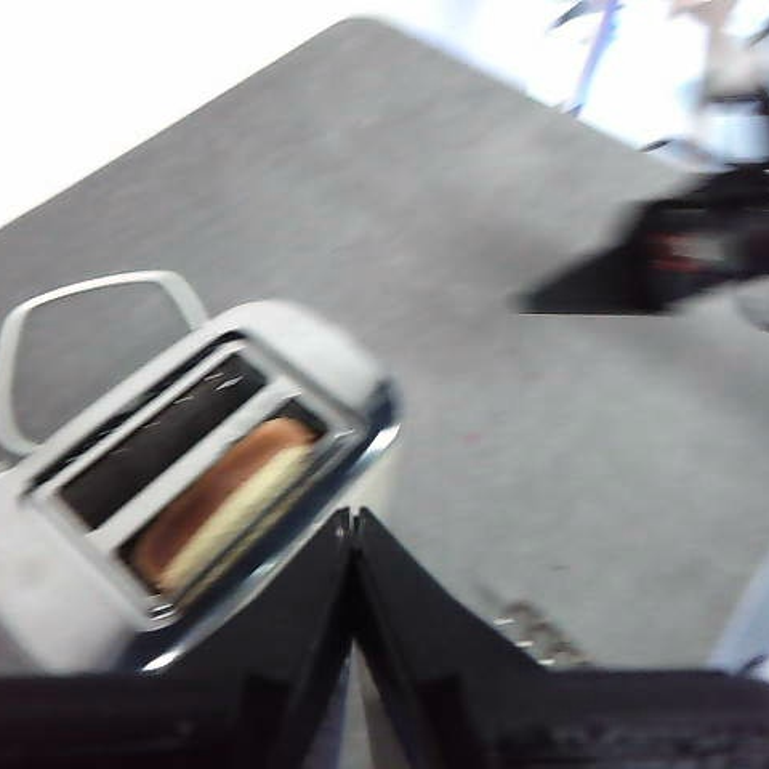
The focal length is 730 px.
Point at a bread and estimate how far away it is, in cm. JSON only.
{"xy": [185, 537], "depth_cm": 39.8}
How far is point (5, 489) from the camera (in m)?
0.411
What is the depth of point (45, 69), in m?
0.714
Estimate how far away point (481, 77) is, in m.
0.959
